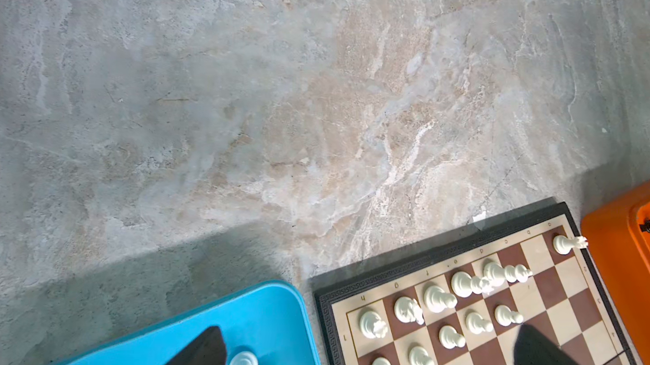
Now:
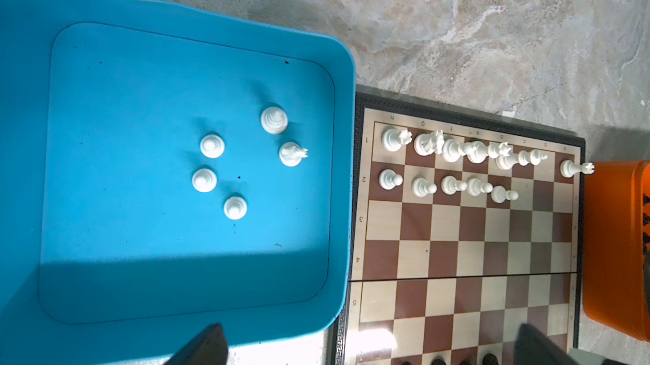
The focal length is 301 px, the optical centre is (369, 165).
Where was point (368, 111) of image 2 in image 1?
[336, 306]
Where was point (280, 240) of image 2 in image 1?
out of view
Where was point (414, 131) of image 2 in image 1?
[390, 299]
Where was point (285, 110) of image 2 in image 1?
[252, 347]
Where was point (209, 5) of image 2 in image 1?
[149, 282]
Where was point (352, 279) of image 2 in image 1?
out of view
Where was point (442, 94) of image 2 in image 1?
[406, 236]
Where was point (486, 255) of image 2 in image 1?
out of view
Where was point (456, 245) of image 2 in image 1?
out of view
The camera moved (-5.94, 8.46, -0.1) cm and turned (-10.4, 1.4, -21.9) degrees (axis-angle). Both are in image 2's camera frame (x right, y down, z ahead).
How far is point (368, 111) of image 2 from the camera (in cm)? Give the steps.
In image 1: (336, 306)
Lens distortion: small, but non-square pixels can throw off triangulation
Depth by eye ~ 25.1 cm
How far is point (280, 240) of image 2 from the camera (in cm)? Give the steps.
In image 1: out of view, so can't triangulate
Depth by eye ~ 23.6 cm
